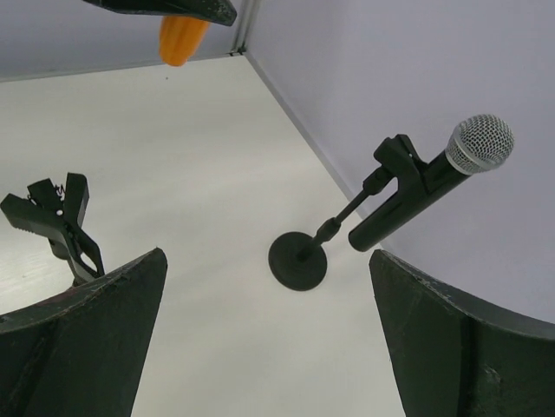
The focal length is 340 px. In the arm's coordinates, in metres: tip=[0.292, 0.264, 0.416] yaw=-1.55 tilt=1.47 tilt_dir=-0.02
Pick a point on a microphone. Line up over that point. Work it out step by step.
Microphone: at (480, 143)
Spot straight below the gripper: (171, 378)
Offset right in the image ≈ 0.191 m
Offset up in the image ≈ 0.139 m
Image right, in the arm's axes = (cos(yaw), sin(yaw)) = (cos(-1.55), sin(-1.55)) = (0.021, -1.000)
Image up, in the arm's axes = (-sin(yaw), cos(yaw)) = (1.000, 0.021)
Move = offset right * image right + offset up * image up = 0.191 * (0.021, -1.000) + 0.139 * (1.000, 0.021) = (0.143, -0.188) m
New position = tip + move = (0.292, 0.264) + (0.143, -0.188) = (0.435, 0.076) m
Distance to move = sqrt(0.143^2 + (-0.188)^2) = 0.236 m
Already lined up (within 0.02 m)? 0.236 >= 0.02, so no
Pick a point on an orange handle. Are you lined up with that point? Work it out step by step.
Orange handle: at (182, 32)
Spot straight below the gripper: (171, 378)
Offset right in the image ≈ -0.061 m, after correcting for the viewing angle (in raw pixels, the point is right of the landing spot)
Offset up in the image ≈ 0.176 m
Image right, in the arm's axes = (cos(yaw), sin(yaw)) = (cos(-1.55), sin(-1.55)) = (0.021, -1.000)
Image up, in the arm's axes = (-sin(yaw), cos(yaw)) = (1.000, 0.021)
Move = offset right * image right + offset up * image up = -0.061 * (0.021, -1.000) + 0.176 * (1.000, 0.021) = (0.175, 0.065) m
New position = tip + move = (0.292, 0.264) + (0.175, 0.065) = (0.467, 0.329) m
Distance to move = sqrt(0.175^2 + 0.065^2) = 0.187 m
Lined up (within 0.02 m)? 0.187 >= 0.02, so no
